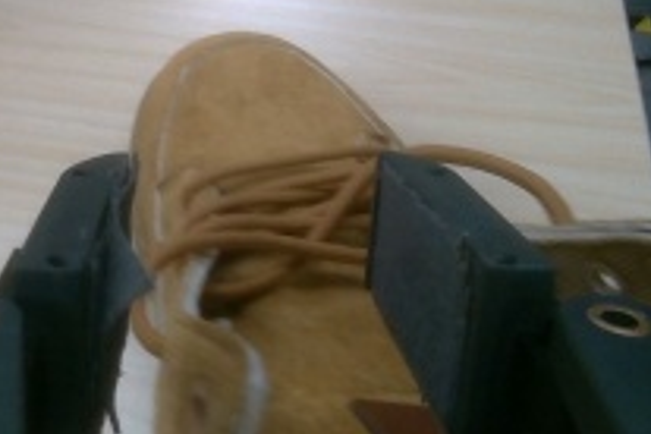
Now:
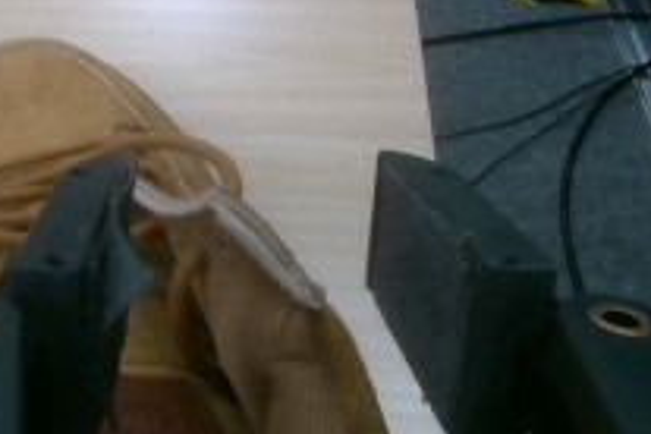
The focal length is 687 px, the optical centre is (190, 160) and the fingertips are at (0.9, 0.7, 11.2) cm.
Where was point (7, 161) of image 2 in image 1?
[258, 161]
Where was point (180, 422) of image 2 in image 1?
out of view
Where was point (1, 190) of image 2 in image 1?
[259, 191]
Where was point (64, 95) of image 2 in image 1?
[299, 96]
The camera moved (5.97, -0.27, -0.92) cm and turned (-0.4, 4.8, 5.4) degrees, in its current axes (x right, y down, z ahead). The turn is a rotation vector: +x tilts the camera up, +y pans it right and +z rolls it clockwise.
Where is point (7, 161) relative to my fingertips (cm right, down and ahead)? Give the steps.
In image 1: (258, 161)
Lens distortion: small
Corrected for the turn = (258, 161) rotated by (0.4, -4.8, -5.4) degrees = (200, 153)
Disparity in x = 200 - 7 = 193 px
Pixels from centre = 200 - 190 = 10 px
Depth = (focal length * move right - pixels from centre * move ahead) / disparity = (687 * 5.97 - 10 * (-0.92)) / 193 = (4101.39 - (-9.2)) / 193 = 4110.59 / 193 = 21.3 cm
Right of the camera = (x - centre x) * depth / focal length = (7 - 190) * 21.3 / 687 = -5.7 cm
Down from the camera = (y - centre y) * depth / focal length = (161 - 160) * 21.3 / 687 = 0.0 cm
From the fingertips = (right, down, depth) - fingertips = (-5.7, 0.0, 21.3) - (0.9, 0.7, 11.2) = (-6.6, -0.7, 10.1) cm
Between the fingers? no
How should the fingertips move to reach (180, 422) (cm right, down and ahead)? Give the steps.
In image 1: out of view, so can't triangulate
Estimated depth ≈ 15.4 cm
Right of the camera = (x - centre x) * depth / focal length = (180 - 190) * 15.4 / 687 = -0.2 cm
Down from the camera = (y - centre y) * depth / focal length = (422 - 160) * 15.4 / 687 = 5.9 cm
From the fingertips = (right, down, depth) - fingertips = (-0.2, 5.9, 15.4) - (0.9, 0.7, 11.2) = (-1.1, 5.2, 4.2) cm
Between the fingers? no
